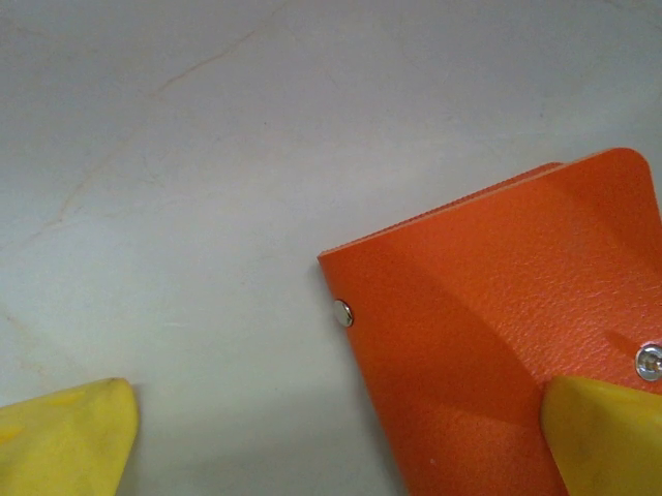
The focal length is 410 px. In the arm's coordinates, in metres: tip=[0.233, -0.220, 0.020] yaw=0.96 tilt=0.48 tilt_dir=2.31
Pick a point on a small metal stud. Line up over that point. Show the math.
Small metal stud: pixel (341, 309)
Going straight down, the gripper lands at: (335, 390)
Gap right in the picture ≈ 0.000 m
Gap up in the picture ≈ 0.021 m
Picture right, in the arm's axes = (cos(yaw), sin(yaw)) = (cos(0.96), sin(0.96)) = (0.574, 0.819)
Picture up, in the arm's axes = (-sin(yaw), cos(yaw)) = (-0.819, 0.574)
Move = gap right · picture right + gap up · picture up = 0.000 · (0.574, 0.819) + 0.021 · (-0.819, 0.574) = (-0.017, 0.012) m
Target = tip + move = (0.233, -0.220) + (-0.017, 0.012) = (0.216, -0.208) m
Distance to move = √((-0.017)² + 0.012²) = 0.021 m
Lined up before the move (within 0.02 m)? 0.021 ≥ 0.02, so no
